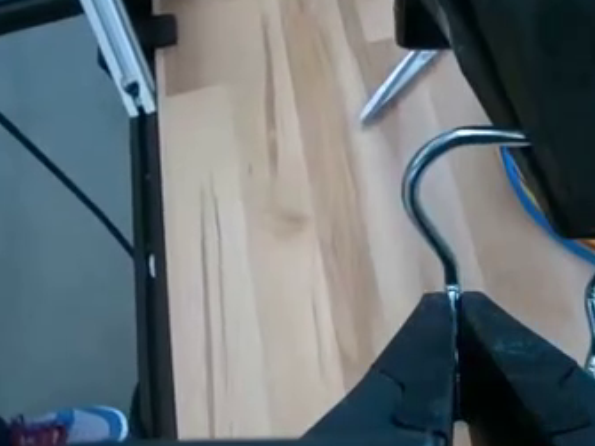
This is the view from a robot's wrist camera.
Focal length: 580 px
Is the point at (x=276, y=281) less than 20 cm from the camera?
nope
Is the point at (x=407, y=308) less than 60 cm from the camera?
yep
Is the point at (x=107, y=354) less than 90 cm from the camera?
nope
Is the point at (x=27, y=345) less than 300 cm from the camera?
yep
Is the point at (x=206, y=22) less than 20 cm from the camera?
nope
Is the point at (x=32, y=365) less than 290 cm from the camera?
yep
